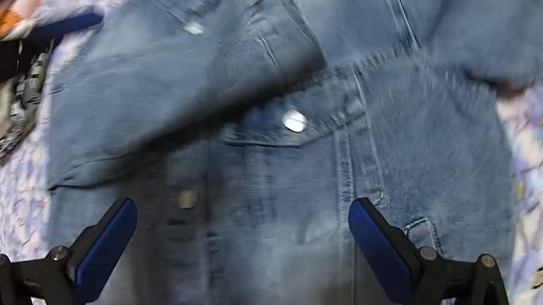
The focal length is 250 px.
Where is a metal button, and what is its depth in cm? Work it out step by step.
Position in the image: (293, 119)
Opposite edges: (284, 114), (305, 128)
Size in pixels = √((305 - 284)² + (128 - 114)²) = 25 px
True size ≈ 2.2 cm
Depth = focal length · true size / size in pixels = 250 · 2.2 / 25 = 22.0 cm
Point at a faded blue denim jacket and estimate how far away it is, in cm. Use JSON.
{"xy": [240, 274], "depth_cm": 19.0}
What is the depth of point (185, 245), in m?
0.215
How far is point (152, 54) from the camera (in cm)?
32.0
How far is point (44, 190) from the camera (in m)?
0.340
